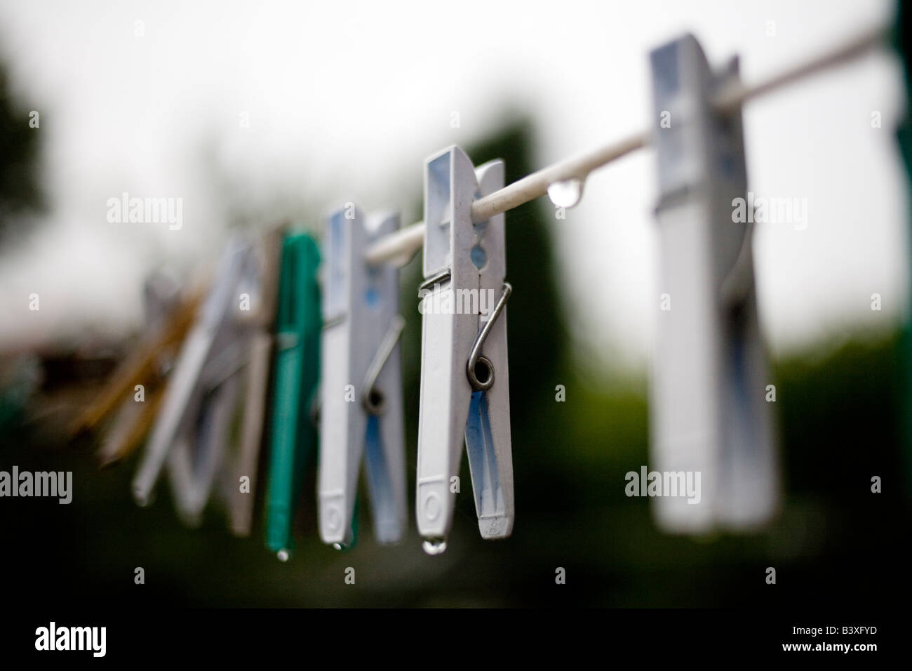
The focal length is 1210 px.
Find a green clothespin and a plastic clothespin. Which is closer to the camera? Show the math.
Green clothespin: at (294, 387), depth ≈ 27.4 cm
Plastic clothespin: at (705, 309), depth ≈ 17.8 cm
Depths: 17.8 < 27.4
Answer: plastic clothespin
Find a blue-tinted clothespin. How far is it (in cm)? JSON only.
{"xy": [462, 351], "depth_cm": 21.6}
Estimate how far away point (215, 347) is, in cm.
30.8
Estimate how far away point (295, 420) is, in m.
0.27
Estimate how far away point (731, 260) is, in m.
0.18
